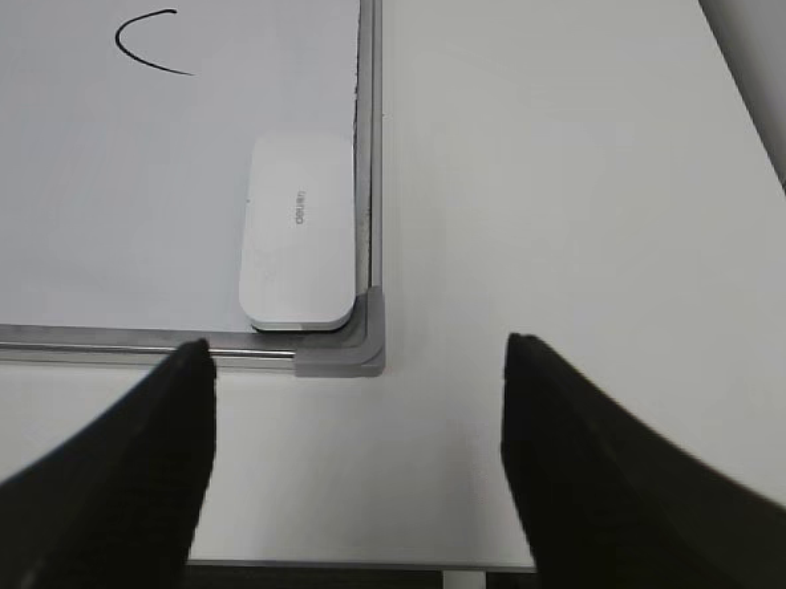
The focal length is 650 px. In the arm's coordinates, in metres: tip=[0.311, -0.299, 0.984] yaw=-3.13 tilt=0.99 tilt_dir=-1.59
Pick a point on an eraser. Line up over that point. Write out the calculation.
Eraser: pixel (298, 231)
Spot straight below the gripper: (330, 547)
Offset right in the picture ≈ -0.020 m
Offset up in the picture ≈ 0.171 m
Picture right, in the arm's axes = (cos(yaw), sin(yaw)) = (cos(-3.13), sin(-3.13)) = (-1.000, -0.012)
Picture up, in the arm's axes = (-sin(yaw), cos(yaw)) = (0.012, -1.000)
Move = offset right * picture right + offset up * picture up = -0.020 * (-1.000, -0.012) + 0.171 * (0.012, -1.000) = (0.022, -0.171) m
Target = tip + move = (0.311, -0.299) + (0.022, -0.171) = (0.333, -0.470) m
Distance to move = sqrt(0.022^2 + (-0.171)^2) = 0.172 m
Already lined up (within 0.02 m)? 0.172 >= 0.02, so no
